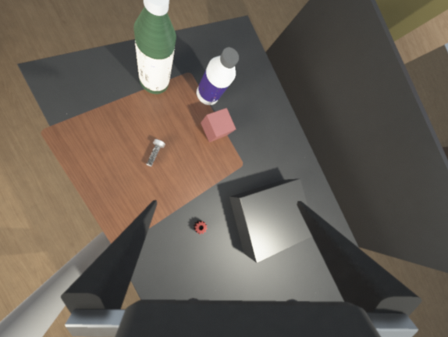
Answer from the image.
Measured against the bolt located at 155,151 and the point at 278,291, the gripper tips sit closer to the bolt located at 155,151.
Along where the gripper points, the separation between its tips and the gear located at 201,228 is 0.17 metres.
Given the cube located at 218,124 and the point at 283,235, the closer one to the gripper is the cube located at 218,124.
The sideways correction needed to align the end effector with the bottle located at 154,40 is 0.09 metres left.
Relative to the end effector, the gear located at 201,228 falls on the left.
